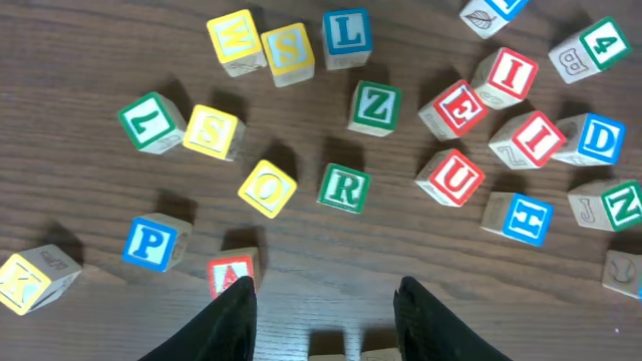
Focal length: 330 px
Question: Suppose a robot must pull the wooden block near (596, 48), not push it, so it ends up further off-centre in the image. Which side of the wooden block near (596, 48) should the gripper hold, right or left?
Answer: right

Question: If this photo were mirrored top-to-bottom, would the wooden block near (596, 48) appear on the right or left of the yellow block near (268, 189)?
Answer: right

